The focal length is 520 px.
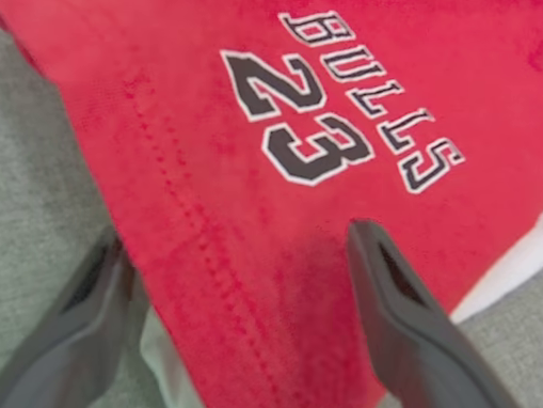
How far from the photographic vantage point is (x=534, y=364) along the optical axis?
147mm

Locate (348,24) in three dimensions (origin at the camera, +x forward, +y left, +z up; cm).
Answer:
(15.3, -2.2, 5.2)

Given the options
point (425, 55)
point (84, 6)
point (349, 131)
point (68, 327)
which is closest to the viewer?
point (68, 327)

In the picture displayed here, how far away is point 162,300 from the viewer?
93 mm

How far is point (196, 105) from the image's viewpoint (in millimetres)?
109

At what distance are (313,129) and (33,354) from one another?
0.255 ft

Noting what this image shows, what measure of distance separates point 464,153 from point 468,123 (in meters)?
0.01

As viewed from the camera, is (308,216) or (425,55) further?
(425,55)

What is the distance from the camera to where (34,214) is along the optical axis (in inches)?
3.97

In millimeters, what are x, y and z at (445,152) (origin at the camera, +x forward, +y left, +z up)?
(144, -47, 14)

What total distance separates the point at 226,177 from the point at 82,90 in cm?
3.3

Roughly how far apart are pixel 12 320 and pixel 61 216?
0.02m

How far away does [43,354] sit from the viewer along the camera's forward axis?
0.07 metres

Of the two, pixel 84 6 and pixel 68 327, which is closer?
pixel 68 327

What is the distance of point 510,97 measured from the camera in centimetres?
17.1

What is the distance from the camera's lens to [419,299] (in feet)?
0.28

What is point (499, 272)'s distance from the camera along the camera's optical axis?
150 millimetres

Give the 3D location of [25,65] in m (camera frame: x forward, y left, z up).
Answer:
(0.116, 0.057, 0.032)

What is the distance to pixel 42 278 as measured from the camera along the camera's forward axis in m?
0.10

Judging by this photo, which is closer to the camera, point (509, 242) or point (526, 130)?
point (509, 242)

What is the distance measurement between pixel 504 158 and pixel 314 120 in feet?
0.21

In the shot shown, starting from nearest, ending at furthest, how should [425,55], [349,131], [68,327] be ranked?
[68,327] < [349,131] < [425,55]
